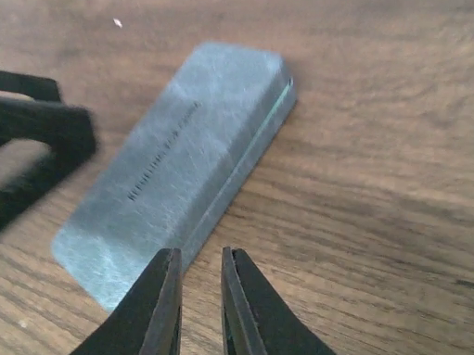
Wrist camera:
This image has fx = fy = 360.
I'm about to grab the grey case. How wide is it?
0.071m
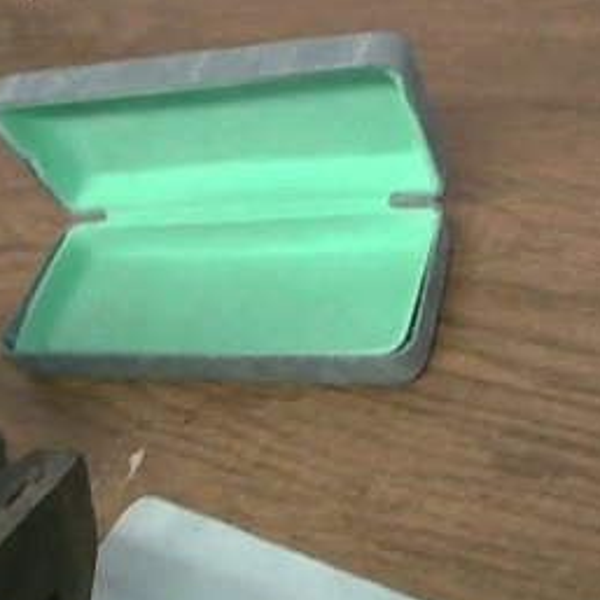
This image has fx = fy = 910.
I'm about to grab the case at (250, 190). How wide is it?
0.108m
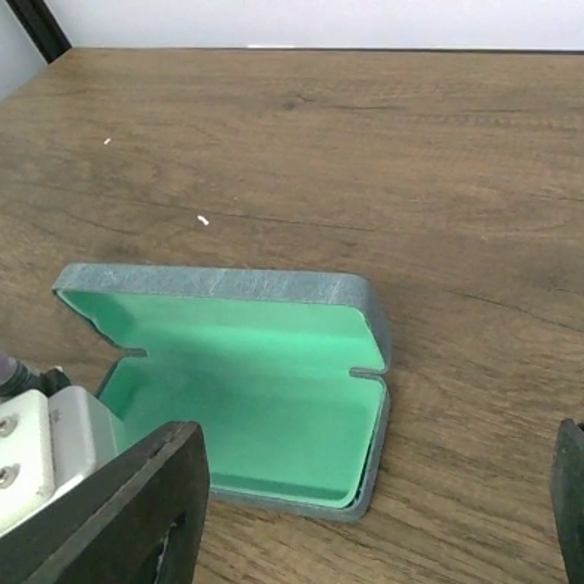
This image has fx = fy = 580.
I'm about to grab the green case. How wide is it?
0.103m
